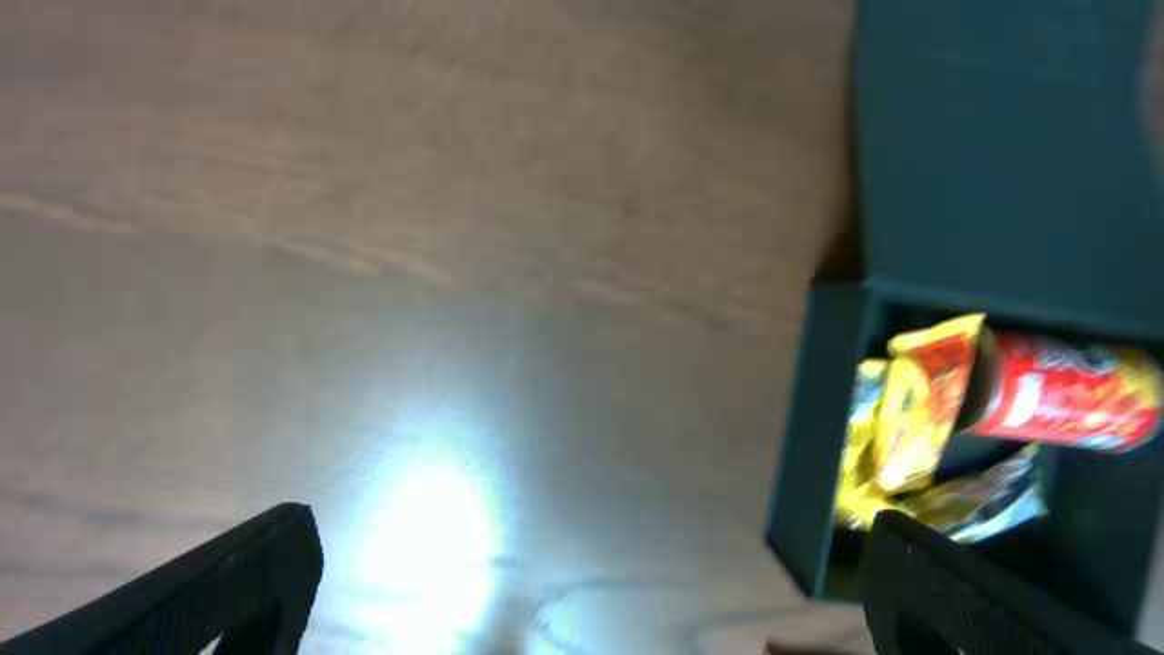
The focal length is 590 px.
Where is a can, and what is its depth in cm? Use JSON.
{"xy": [1061, 393], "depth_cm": 33.8}
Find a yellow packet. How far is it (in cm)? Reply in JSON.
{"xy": [928, 375], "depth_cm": 35.6}
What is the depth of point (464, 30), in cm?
38.8
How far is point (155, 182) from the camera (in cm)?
39.0
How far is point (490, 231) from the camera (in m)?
0.397
